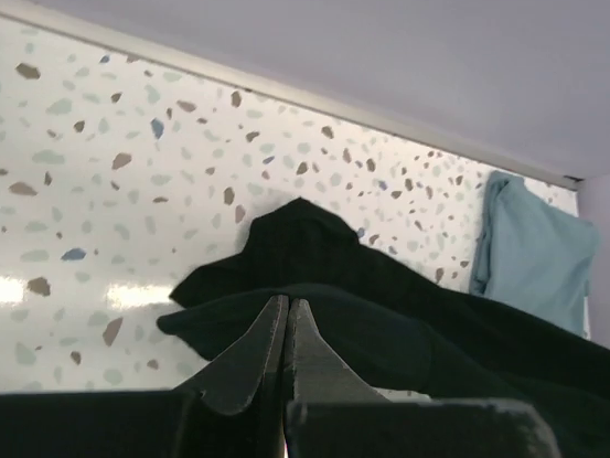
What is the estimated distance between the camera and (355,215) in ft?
1.857

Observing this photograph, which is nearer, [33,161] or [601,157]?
[33,161]

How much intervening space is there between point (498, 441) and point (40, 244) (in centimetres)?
43.6

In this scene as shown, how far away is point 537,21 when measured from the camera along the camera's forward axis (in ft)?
1.416

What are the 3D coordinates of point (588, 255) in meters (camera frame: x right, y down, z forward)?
(0.515, 0.048, 0.765)

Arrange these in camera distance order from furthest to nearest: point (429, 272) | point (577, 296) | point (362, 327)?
1. point (577, 296)
2. point (429, 272)
3. point (362, 327)

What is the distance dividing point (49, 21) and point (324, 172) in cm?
33.3

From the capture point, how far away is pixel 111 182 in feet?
1.397

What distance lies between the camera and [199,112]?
48.5 cm

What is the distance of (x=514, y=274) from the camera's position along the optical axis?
2.167ft

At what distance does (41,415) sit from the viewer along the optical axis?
0.033m

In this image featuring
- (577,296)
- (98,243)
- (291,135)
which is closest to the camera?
(98,243)

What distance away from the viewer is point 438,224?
64.0 centimetres

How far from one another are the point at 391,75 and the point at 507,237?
0.324 metres

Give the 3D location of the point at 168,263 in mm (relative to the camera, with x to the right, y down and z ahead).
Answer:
(-139, 35, 439)

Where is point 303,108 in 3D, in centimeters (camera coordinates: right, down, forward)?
(-0.1, -15.5, 55.7)

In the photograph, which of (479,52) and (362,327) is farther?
(479,52)

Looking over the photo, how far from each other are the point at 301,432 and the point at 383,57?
52.2 cm

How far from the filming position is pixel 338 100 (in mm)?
585

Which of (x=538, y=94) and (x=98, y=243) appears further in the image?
(x=538, y=94)

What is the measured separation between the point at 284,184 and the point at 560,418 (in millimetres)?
378

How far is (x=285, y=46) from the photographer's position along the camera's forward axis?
48.7cm

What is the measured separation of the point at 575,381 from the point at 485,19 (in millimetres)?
373
